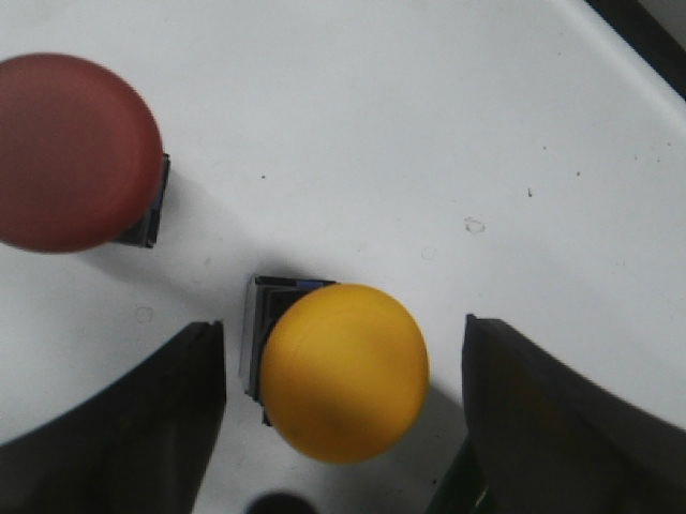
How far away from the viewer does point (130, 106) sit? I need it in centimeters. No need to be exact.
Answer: ~11 cm
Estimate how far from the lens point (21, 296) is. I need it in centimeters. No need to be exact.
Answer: ~16 cm
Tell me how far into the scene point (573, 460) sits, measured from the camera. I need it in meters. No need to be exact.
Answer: ~0.08 m
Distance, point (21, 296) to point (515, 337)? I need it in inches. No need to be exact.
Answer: ~6 in
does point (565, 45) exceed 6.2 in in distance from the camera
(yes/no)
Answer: yes
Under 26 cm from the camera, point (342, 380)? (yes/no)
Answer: yes
